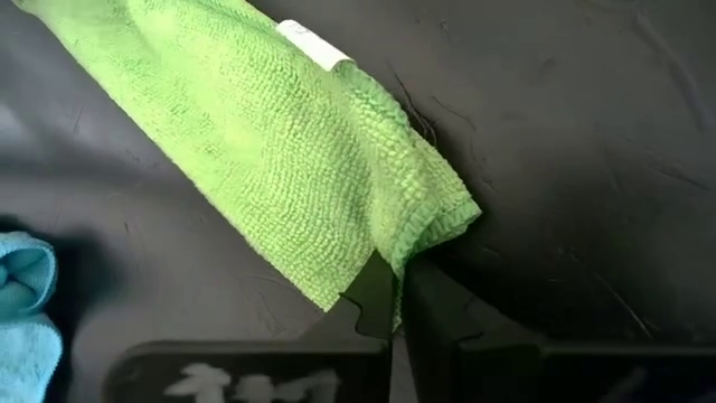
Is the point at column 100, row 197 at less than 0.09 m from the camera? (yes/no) no
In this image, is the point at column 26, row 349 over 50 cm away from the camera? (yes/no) no
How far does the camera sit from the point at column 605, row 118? Depth: 8.7 cm.
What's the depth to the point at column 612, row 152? Maybe 8.7 cm.
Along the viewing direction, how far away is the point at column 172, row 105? Depth: 15.3 cm.
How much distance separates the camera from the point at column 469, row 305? It's about 6.8 cm away.
